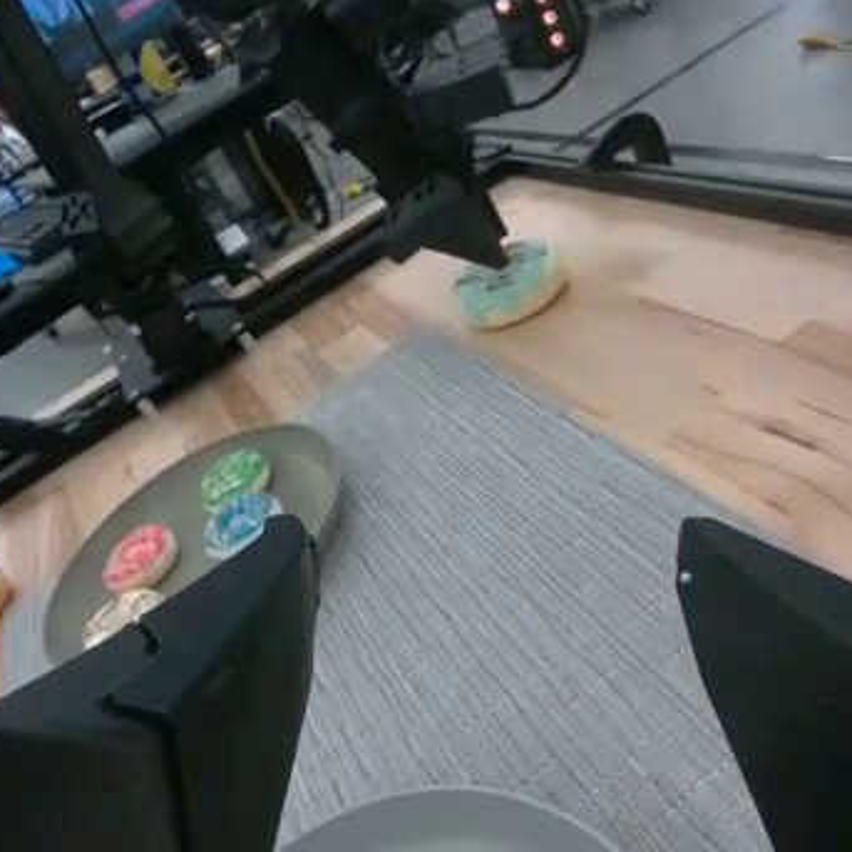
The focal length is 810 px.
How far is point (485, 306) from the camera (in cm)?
55.9
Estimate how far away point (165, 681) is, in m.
0.063
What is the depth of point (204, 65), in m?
1.491
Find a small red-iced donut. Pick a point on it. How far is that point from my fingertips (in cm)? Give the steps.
Where the fingertips would meet: pixel (500, 547), depth ~ 10.9 cm
Small red-iced donut: pixel (140, 562), depth ~ 48.5 cm
Ahead = object depth - fingertip depth = 48.5 - 10.9 = 37.6 cm
Right of the fingertips ~ -18.1 cm
Down from the fingertips ~ 7.4 cm
Straight-line distance = sqrt(ahead**2 + right**2 + down**2) = sqrt(37.6**2 + (-18.1)**2 + 7.4**2) = 42.4 cm
